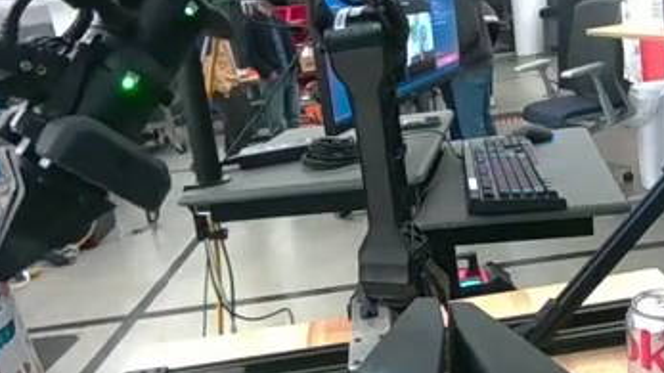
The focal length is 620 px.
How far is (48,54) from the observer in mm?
357

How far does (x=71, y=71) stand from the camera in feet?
1.20

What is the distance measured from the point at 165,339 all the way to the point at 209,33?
8.405 feet

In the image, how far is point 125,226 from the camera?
4488 mm

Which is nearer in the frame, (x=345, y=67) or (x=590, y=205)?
(x=345, y=67)

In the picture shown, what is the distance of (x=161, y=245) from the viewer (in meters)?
4.02

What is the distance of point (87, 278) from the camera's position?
367.2cm

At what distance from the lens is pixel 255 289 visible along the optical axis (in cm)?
311.9

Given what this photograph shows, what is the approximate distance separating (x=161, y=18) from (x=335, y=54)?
0.928 ft

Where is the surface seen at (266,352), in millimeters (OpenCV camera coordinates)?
(-84, 220, 818)

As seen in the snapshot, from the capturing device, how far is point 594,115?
345.8cm

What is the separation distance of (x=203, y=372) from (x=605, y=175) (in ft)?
2.51

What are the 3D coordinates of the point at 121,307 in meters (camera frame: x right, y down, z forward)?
(-1.047, 0.609, 3.180)

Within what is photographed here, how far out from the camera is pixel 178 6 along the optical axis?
38.7 centimetres

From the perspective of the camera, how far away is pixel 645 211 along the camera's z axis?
0.65 meters

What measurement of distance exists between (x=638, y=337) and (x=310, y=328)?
459mm

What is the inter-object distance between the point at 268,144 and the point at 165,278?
231.4 cm

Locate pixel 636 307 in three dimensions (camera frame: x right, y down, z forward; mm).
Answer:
(279, 111, 540)

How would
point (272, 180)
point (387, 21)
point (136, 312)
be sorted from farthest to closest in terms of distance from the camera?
point (136, 312) > point (272, 180) > point (387, 21)

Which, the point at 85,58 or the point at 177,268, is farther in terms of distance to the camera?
the point at 177,268

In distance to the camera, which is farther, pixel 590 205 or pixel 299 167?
pixel 299 167

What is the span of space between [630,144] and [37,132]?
3.69 meters

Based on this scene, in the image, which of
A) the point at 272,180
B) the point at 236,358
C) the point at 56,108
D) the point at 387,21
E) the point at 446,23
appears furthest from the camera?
the point at 446,23
